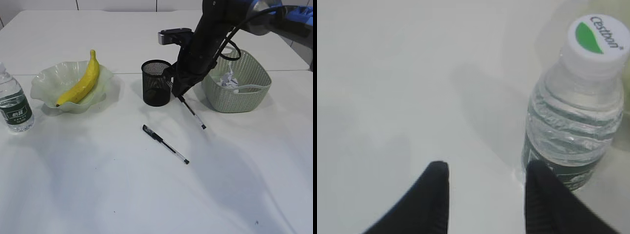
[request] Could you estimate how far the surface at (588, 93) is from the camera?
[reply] approx. 19.4 cm
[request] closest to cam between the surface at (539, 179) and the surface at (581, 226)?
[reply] the surface at (581, 226)
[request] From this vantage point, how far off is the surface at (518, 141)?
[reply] approx. 34.3 cm
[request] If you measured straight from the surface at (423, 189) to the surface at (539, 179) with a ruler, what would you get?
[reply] approx. 3.2 cm
